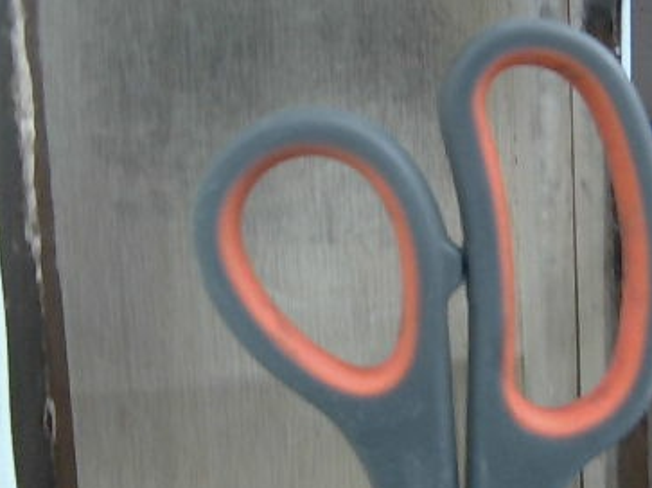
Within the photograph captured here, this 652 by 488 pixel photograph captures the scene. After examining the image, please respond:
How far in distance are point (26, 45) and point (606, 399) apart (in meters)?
0.154

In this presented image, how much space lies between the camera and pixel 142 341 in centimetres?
29.0

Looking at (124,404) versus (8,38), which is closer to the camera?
(8,38)

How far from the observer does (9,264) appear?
0.660ft

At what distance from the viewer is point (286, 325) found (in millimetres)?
146

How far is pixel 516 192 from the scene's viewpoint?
26.9 centimetres

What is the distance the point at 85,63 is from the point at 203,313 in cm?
9.1

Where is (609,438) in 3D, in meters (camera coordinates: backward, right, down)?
(-0.145, 0.051, 0.035)

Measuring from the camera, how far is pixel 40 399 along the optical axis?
0.679 feet

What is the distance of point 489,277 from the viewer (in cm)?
14.1

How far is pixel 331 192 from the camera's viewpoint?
11.09 inches

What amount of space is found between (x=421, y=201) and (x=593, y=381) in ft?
0.400

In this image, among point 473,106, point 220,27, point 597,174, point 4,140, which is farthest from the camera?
point 220,27

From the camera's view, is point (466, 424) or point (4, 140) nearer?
point (466, 424)

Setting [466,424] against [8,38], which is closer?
[466,424]

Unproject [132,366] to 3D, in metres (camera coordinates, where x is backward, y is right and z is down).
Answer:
(-0.290, -0.066, 0.042)

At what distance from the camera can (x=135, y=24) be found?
28.1 cm

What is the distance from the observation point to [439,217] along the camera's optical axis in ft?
0.470

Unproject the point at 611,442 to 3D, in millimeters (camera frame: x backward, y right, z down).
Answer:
(-145, 51, 36)

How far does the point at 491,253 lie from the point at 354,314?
0.148m

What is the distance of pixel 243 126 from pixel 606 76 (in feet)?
0.530

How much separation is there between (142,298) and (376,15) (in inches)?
4.85

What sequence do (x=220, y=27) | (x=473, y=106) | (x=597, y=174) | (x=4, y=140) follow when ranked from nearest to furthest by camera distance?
(x=473, y=106) → (x=4, y=140) → (x=597, y=174) → (x=220, y=27)
